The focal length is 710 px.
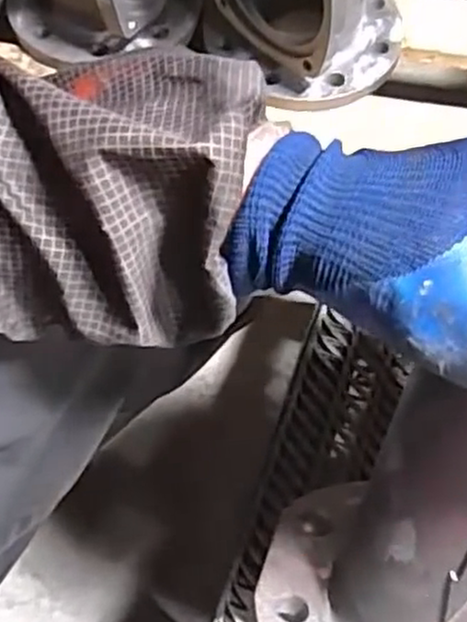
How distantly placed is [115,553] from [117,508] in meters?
0.040

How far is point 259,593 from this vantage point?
1.222 ft

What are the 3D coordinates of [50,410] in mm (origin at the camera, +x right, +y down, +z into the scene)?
(-85, 46, 339)

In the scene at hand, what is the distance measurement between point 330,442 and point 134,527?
26.5cm

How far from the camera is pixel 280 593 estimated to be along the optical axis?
1.237 feet

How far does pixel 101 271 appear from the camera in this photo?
0.250 m

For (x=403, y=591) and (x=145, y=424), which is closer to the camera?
(x=403, y=591)

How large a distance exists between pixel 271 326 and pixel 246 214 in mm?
525

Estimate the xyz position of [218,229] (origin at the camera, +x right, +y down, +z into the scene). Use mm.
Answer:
(-4, -26, 220)

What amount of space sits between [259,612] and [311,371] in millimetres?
188

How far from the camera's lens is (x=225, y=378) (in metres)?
0.734

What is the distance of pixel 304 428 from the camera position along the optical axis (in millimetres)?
494

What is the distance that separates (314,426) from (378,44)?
384mm

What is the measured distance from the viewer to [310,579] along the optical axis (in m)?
0.388

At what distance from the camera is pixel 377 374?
52.0 cm

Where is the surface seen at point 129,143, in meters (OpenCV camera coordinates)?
(-0.031, -0.051, 0.214)

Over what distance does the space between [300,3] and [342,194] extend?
54.8 centimetres

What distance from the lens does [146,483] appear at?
69.5 cm

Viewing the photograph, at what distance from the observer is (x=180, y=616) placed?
637 mm
